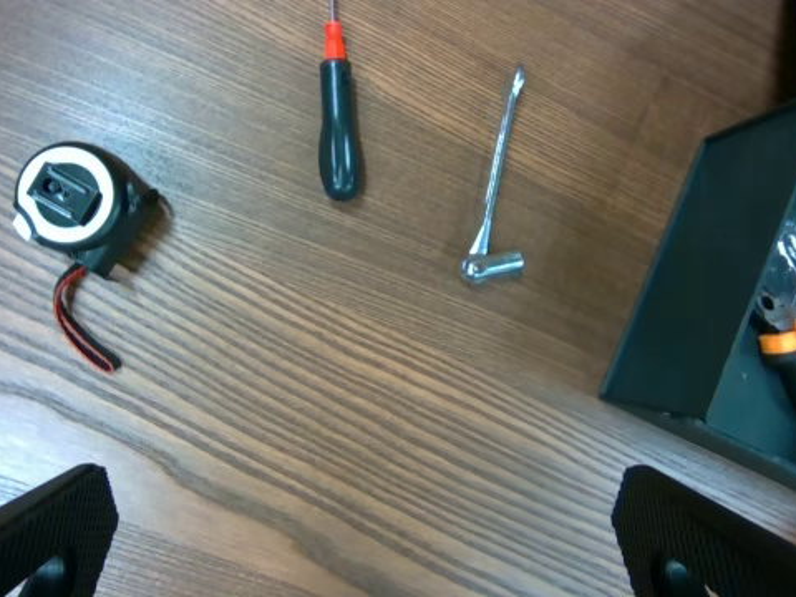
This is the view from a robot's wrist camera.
Measured left/right from the fingertips, the red-and-black screwdriver near (340, 148) sits 0.6 in to the left.
Measured left/right from the fingertips, the silver wrench near (485, 266) sits 2.6 in to the right.
The distance between the lens and the red-and-black screwdriver near (340, 148) is 11.2 in.
